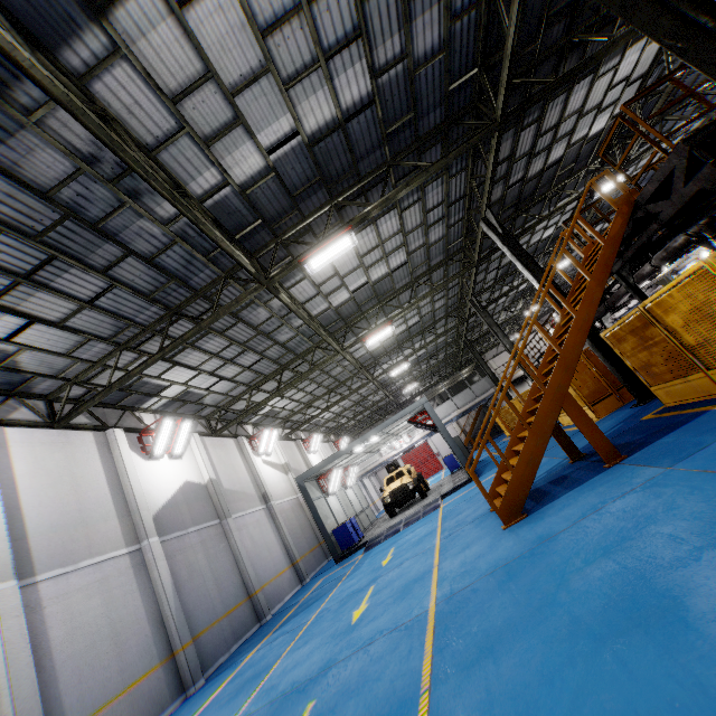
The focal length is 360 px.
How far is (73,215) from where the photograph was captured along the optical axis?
275 inches

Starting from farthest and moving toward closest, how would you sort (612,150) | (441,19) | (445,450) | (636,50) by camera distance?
1. (445,450)
2. (612,150)
3. (636,50)
4. (441,19)

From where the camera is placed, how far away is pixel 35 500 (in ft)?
29.3

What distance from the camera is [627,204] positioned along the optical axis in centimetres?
799

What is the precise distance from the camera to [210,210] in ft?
28.0

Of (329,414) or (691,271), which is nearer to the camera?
(691,271)

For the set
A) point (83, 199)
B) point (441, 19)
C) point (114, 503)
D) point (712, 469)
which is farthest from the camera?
point (114, 503)

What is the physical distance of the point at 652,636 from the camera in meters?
2.61

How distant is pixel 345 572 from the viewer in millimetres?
13477

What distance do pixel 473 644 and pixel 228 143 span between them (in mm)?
9227

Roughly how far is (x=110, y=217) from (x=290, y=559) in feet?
53.3

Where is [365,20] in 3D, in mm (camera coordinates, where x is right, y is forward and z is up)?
(139, 6840, 6444)

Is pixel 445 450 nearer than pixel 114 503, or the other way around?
pixel 114 503

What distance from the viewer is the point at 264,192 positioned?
8.88 meters

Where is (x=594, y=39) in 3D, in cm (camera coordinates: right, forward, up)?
(625, 946, 841)

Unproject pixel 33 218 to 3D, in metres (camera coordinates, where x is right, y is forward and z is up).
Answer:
(-6.11, 6.73, 2.62)

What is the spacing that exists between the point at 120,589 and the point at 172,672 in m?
2.61

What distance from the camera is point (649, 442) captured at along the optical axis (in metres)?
6.87

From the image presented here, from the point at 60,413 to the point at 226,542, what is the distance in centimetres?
756

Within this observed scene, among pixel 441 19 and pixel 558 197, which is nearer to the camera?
pixel 441 19

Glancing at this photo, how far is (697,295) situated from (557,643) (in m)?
6.24

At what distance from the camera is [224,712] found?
652 cm

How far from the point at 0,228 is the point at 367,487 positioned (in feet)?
116
